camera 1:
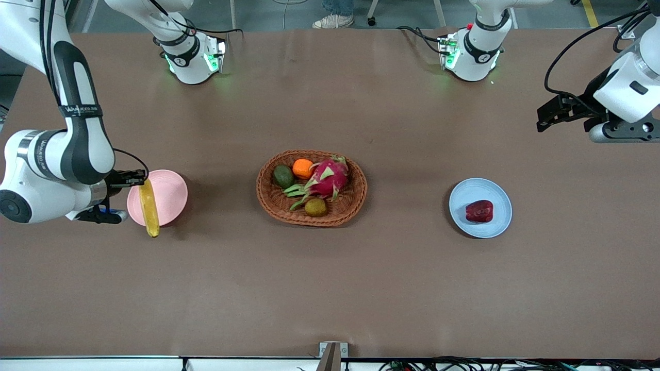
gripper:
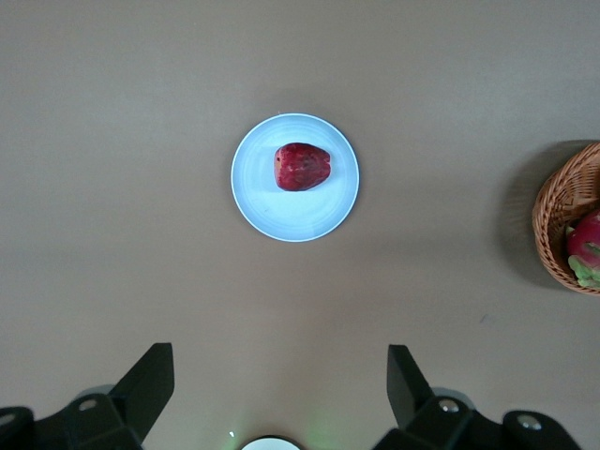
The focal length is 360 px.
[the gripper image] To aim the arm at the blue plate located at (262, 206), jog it 5.6 centimeters left and 6.1 centimeters up.
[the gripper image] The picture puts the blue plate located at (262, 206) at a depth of 59.3 centimeters.
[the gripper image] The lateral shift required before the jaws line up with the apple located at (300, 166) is 0.6 centimeters right.
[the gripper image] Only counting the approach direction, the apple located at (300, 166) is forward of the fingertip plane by 35.5 centimeters.
